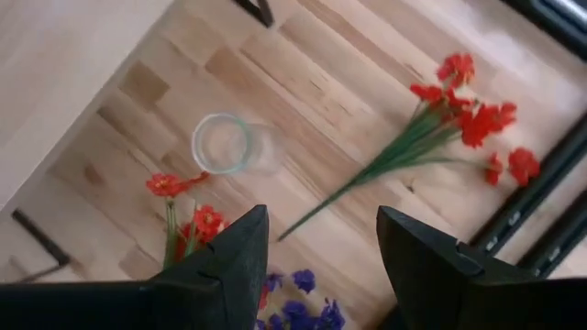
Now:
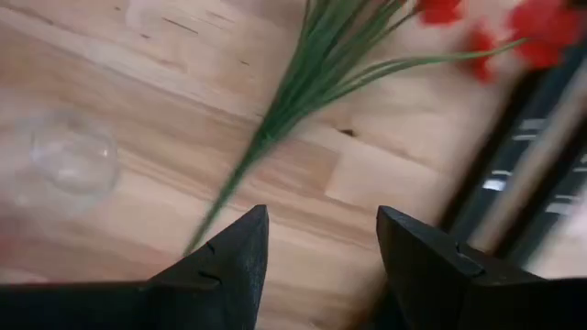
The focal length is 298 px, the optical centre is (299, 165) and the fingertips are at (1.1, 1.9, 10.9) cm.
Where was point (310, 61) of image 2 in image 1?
[402, 144]
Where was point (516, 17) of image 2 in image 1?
[512, 156]
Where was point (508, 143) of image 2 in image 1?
[501, 226]
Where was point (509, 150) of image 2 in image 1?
[501, 229]
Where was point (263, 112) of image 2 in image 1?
[369, 162]
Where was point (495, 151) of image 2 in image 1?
[493, 229]
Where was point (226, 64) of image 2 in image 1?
[358, 132]
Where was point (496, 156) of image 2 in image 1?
[493, 230]
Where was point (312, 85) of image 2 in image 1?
[399, 156]
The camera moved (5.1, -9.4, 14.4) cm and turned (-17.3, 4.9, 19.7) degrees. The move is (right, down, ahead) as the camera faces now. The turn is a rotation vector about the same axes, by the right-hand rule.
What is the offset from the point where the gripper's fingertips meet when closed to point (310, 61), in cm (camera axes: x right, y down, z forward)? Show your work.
Same point in image 1: (402, 144)
Lens distortion: small
With the camera's turn undone = (402, 144) rotated by (17.3, -4.9, -19.7) degrees = (352, 20)
Disparity in x = 352 - 310 = 42 px
Pixels from centre = 352 - 299 = 53 px
Depth = (focal length · move right - pixels from centre · move ahead) / disparity = (298 · 5.1 - 53 · 14.4) / 42 = (1519.8 - 763.2) / 42 = 756.6 / 42 = 18.0 cm
Right of the camera = (x - centre x) · depth / focal length = (310 - 299) · 18.0 / 298 = 0.7 cm
Down from the camera = (y - centre y) · depth / focal length = (61 - 165) · 18.0 / 298 = -6.3 cm
From the fingertips = (right, down, depth) - fingertips = (0.7, -6.3, 18.0) - (1.1, 1.9, 10.9) = (-0.4, -8.2, 7.1) cm
Between the fingers? no
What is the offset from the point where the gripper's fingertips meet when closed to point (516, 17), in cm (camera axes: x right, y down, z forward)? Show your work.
Same point in image 1: (512, 156)
Lens distortion: small
With the camera's turn undone = (512, 156) rotated by (17.3, -4.9, -19.7) degrees = (462, -5)
Disparity in x = 462 - 516 = -54 px
Pixels from centre = 462 - 299 = 163 px
Depth = (focal length · move right - pixels from centre · move ahead) / disparity = (298 · 5.1 - 163 · 14.4) / (-54) = (1519.8 - 2347.2) / (-54) = -827.4 / (-54) = 15.3 cm
Right of the camera ≈ 11.3 cm
Down from the camera ≈ -7.7 cm
From the fingertips = (right, down, depth) - fingertips = (11.3, -7.7, 15.3) - (1.1, 1.9, 10.9) = (10.2, -9.6, 4.4) cm
Between the fingers? no
